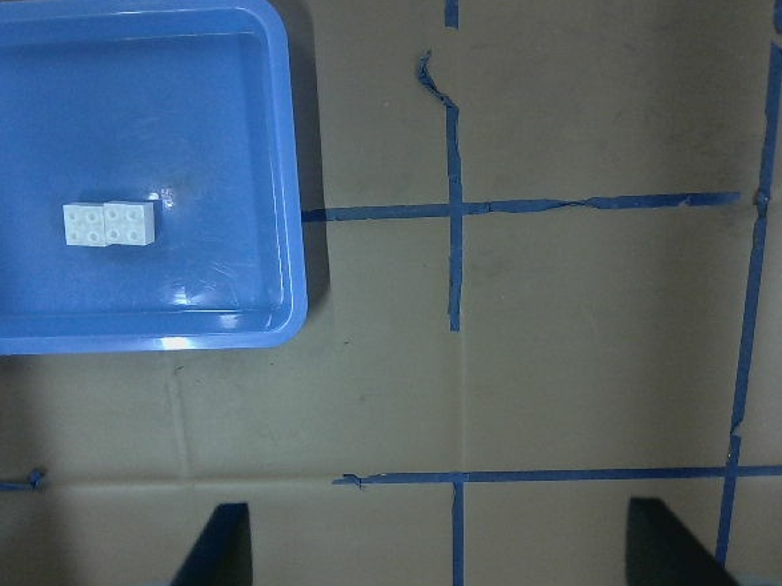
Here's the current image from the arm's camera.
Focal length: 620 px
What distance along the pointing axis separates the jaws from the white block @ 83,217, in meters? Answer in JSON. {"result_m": 0.335}
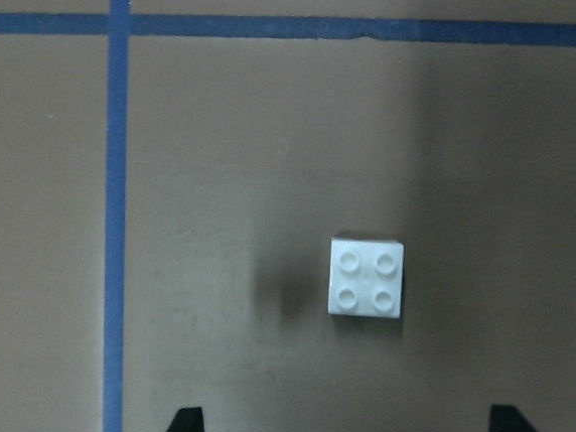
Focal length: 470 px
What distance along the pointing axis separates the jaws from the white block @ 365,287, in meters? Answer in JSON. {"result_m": 0.053}
